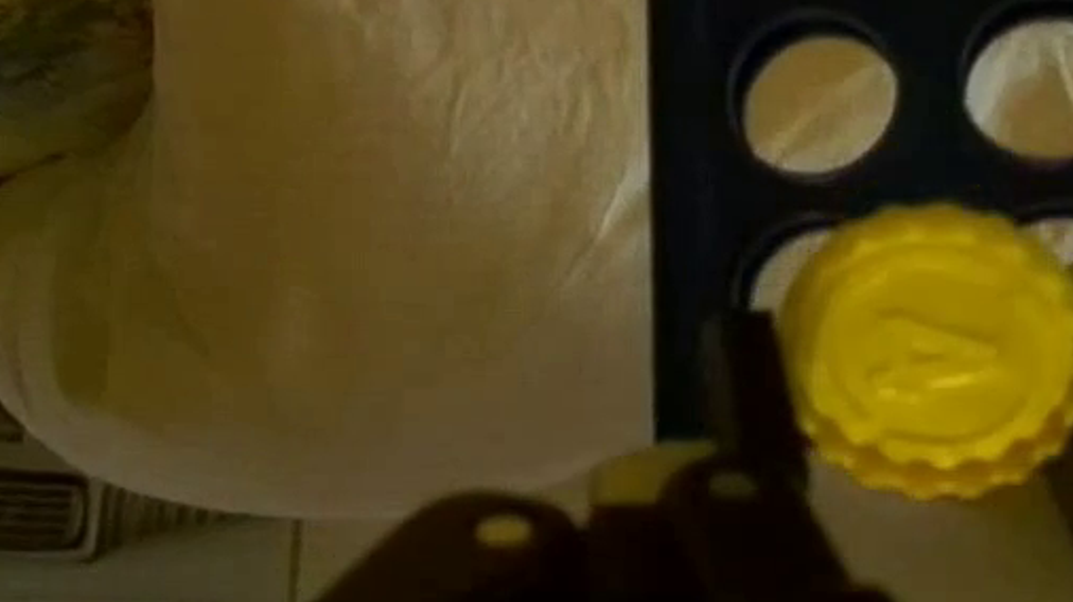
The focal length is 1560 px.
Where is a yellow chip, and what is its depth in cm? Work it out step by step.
Pixel: (938, 321)
Opposite edges: (923, 205), (949, 495)
Size in the image = √((949 − 923)² + (495 − 205)²) = 291 px
Physical size ≈ 3.0 cm
Depth = focal length × physical size ÷ size in the image = 1560 × 3.0 ÷ 291 = 16.1 cm
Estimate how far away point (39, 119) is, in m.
0.71
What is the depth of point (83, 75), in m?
0.66
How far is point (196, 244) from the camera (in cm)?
54.8
